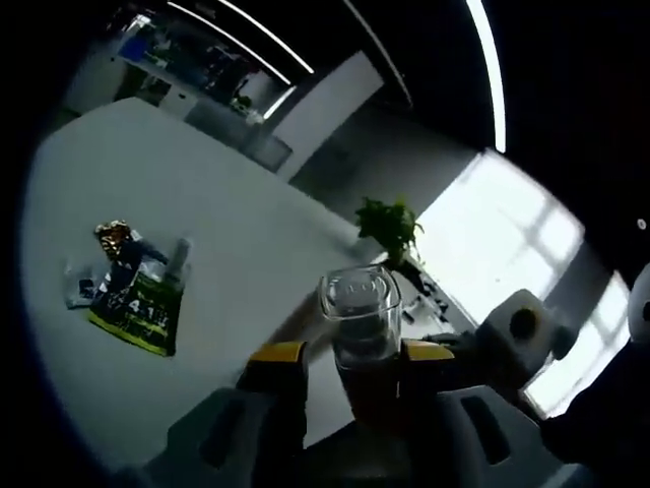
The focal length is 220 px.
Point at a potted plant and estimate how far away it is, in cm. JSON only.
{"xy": [391, 224], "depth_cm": 99.8}
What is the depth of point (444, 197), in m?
2.249
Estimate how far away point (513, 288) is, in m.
1.683
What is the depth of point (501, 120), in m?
1.291
